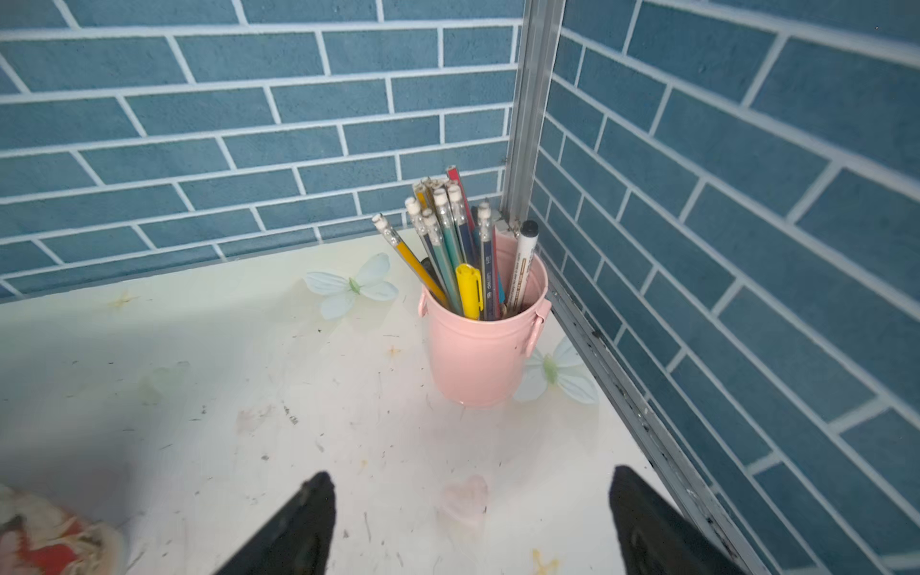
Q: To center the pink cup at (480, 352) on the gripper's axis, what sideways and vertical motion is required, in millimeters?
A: right by 11 millimeters, then down by 56 millimeters
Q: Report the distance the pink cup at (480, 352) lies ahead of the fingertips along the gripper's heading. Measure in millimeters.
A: approx. 139 millimeters
